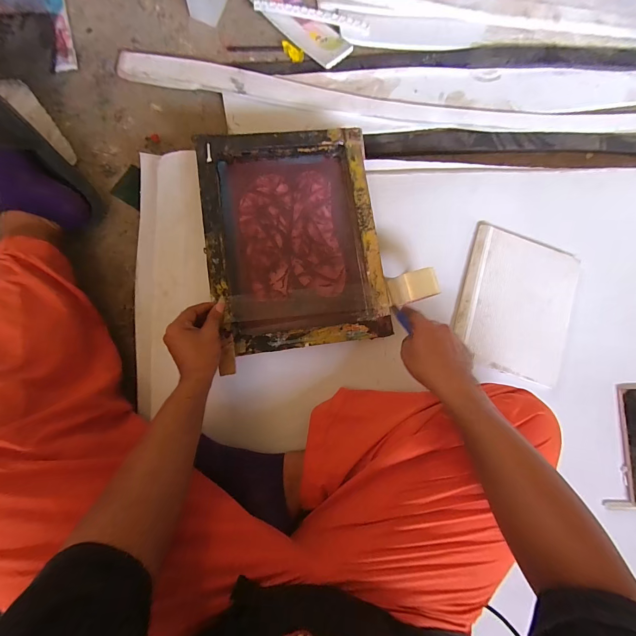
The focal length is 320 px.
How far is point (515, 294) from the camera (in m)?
0.638
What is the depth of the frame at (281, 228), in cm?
58.7
